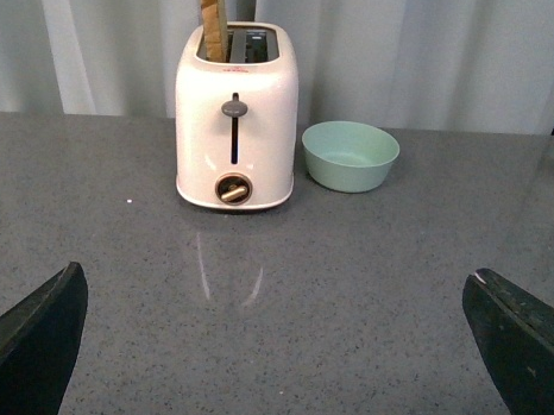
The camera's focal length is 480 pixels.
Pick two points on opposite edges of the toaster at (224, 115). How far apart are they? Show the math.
Real size ≈ 12.2 cm
Edge pixels: (176, 115), (296, 115)
Apparent size = 296 - 176 = 120 px
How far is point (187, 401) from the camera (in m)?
0.341
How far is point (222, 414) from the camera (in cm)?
33.3
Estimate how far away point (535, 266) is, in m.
0.470
